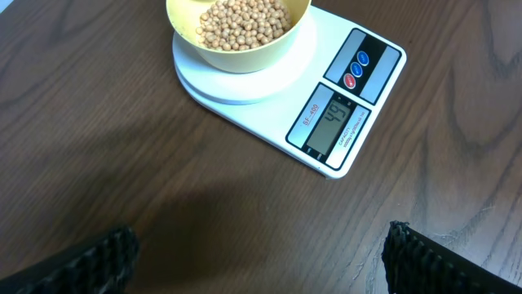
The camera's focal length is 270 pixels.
### need width of the display at (336, 114)
A: 4.3 cm B: 2.0 cm C: 9.4 cm D: 0.9 cm
B: 2.0 cm

### How big is the display at (336, 114) along its longest side?
A: 3.3 cm B: 1.4 cm C: 5.0 cm D: 2.2 cm
C: 5.0 cm

### how far is it the pale yellow bowl at (250, 60) to the display at (336, 114)
A: 18.5 cm B: 13.0 cm C: 9.2 cm D: 6.5 cm
C: 9.2 cm

